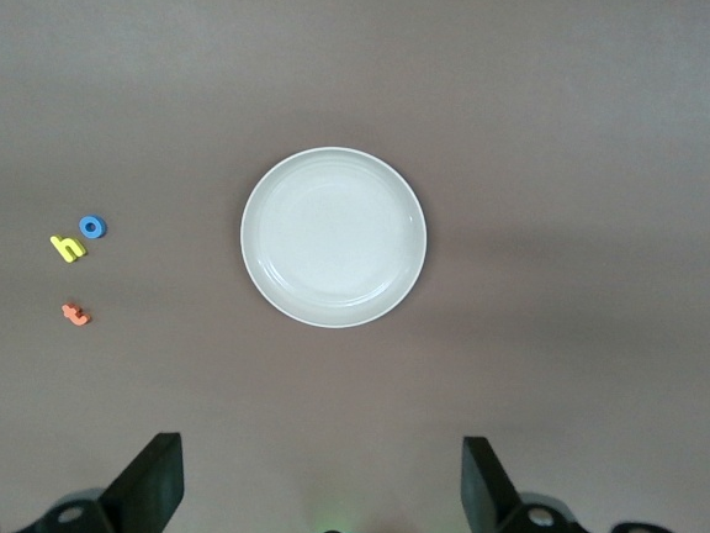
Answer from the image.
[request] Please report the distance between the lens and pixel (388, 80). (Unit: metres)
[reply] 0.486 m
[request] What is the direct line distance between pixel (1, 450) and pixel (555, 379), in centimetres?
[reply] 73.1 cm
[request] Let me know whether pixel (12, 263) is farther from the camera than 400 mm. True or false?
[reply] true
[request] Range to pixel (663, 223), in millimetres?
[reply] 523 mm
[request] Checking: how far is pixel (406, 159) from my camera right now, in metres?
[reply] 0.508 m
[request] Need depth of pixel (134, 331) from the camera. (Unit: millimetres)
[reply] 577 mm
